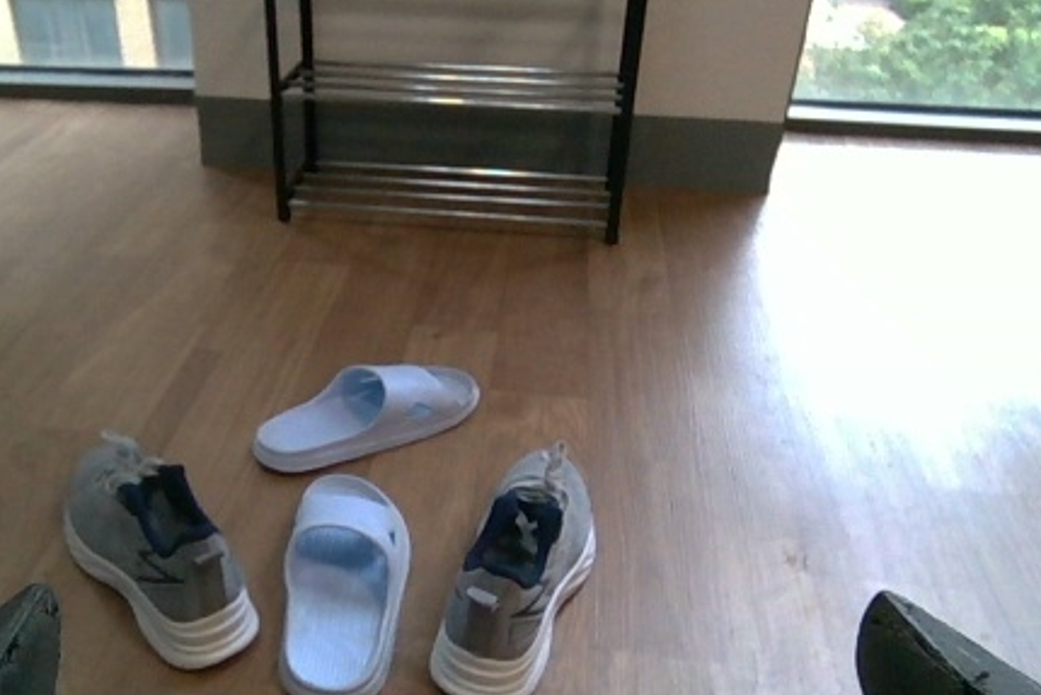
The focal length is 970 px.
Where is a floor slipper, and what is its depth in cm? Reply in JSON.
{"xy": [376, 408], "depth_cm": 96.1}
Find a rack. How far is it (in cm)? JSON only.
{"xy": [582, 197], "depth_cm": 156.4}
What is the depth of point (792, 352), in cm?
114.2
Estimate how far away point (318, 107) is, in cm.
157.0
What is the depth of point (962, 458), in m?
0.969
